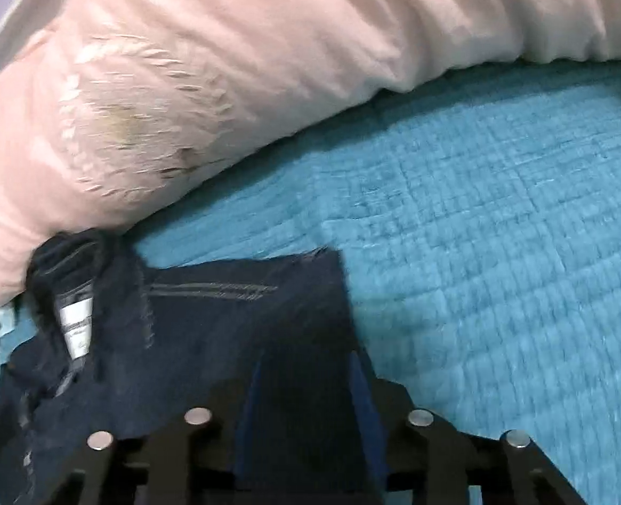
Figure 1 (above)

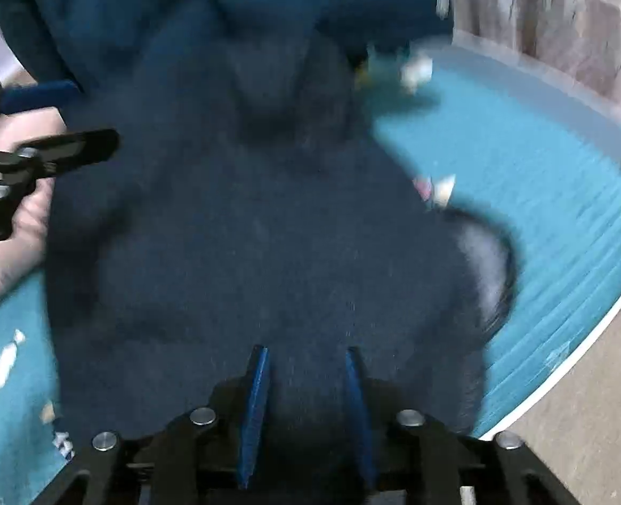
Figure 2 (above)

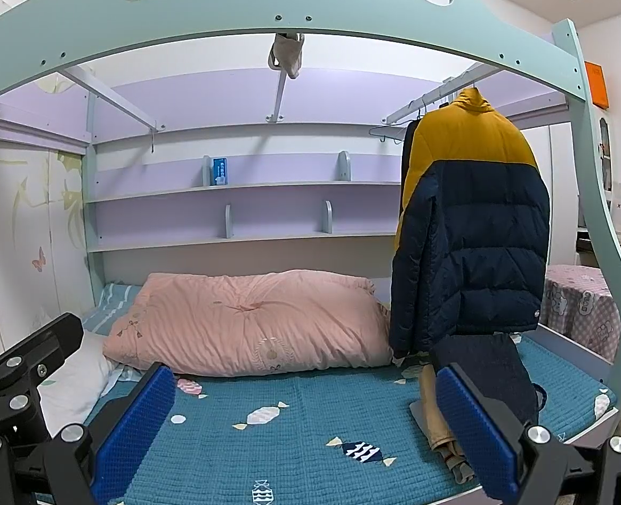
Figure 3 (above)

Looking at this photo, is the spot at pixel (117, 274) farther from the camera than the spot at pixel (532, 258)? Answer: yep
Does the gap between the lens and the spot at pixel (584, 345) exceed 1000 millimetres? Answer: yep
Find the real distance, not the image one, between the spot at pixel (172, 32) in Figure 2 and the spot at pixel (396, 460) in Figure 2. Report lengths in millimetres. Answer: approximately 407 millimetres
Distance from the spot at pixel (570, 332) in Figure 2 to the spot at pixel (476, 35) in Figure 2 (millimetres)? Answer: approximately 574 millimetres
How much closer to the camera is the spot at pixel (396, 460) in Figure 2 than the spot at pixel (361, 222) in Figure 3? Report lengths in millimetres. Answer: 2810 millimetres
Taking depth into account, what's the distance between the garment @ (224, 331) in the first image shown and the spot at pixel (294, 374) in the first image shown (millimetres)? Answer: approximately 54 millimetres
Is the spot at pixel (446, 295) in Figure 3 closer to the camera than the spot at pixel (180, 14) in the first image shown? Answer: nope
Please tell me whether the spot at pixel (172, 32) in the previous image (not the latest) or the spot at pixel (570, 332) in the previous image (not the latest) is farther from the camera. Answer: the spot at pixel (172, 32) in the previous image (not the latest)
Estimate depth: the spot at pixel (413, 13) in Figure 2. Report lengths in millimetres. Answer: approximately 320 millimetres
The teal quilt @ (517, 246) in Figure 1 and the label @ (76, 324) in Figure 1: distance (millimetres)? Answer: approximately 310 millimetres
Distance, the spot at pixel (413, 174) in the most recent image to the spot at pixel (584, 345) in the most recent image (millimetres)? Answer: approximately 1708 millimetres
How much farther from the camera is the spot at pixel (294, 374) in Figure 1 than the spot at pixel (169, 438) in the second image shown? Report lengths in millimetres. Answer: 88 millimetres
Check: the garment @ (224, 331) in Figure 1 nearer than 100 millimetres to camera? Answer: nope
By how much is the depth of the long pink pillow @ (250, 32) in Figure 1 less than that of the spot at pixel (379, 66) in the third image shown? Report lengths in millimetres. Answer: 2552 millimetres
